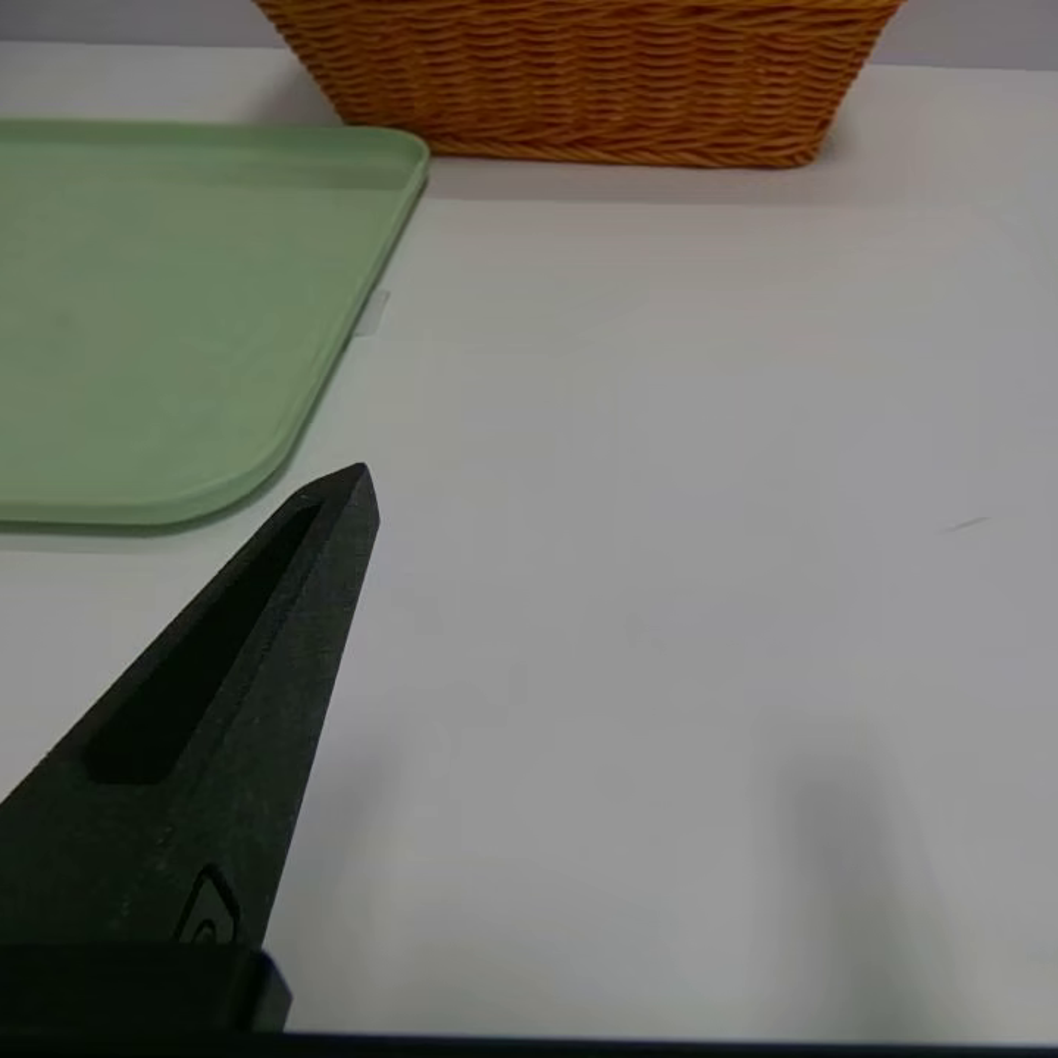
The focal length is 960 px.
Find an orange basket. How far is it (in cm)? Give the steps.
Position in the image: (653, 83)
Endpoints: (318, 83), (850, 83)
Apparent size = 850 - 318 = 532 px
Actual size ≈ 23.5 cm
Depth = focal length × actual size / apparent size = 960 × 23.5 / 532 = 42.4 cm
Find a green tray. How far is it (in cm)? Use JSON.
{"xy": [38, 303], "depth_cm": 34.0}
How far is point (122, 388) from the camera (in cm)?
30.4
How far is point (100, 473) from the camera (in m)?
0.273
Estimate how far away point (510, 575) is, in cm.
24.9
